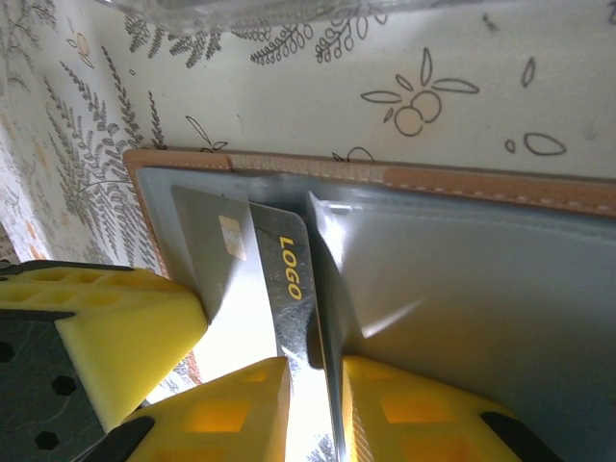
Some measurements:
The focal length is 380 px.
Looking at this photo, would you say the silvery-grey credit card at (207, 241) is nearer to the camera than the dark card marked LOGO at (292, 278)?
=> No.
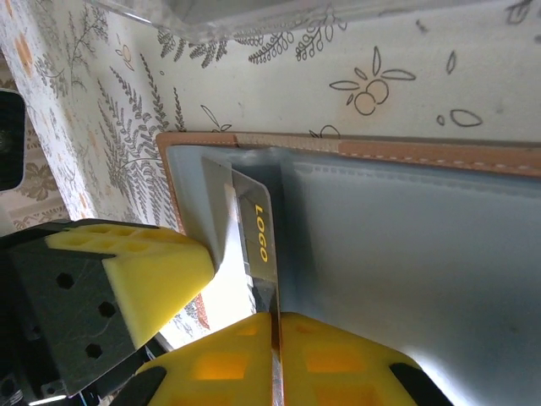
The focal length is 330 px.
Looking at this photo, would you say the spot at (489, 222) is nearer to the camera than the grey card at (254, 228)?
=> Yes.
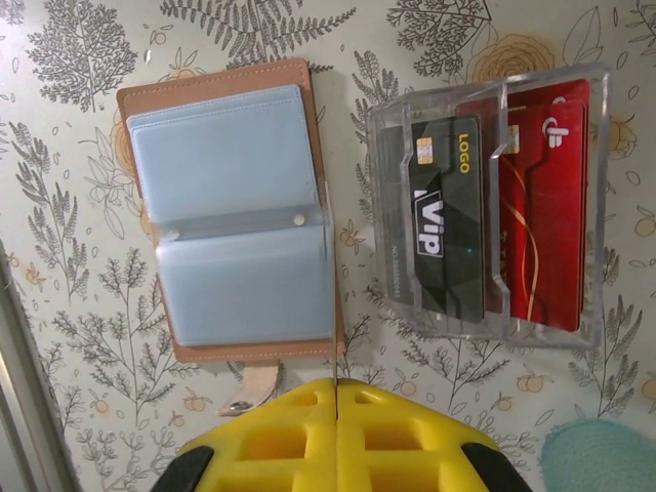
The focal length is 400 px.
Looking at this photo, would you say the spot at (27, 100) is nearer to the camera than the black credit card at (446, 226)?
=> No.
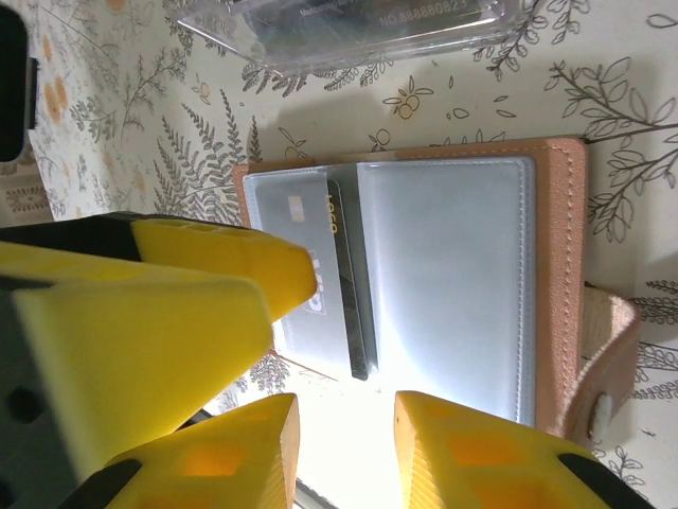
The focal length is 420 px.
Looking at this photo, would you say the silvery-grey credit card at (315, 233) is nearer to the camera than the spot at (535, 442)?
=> No.
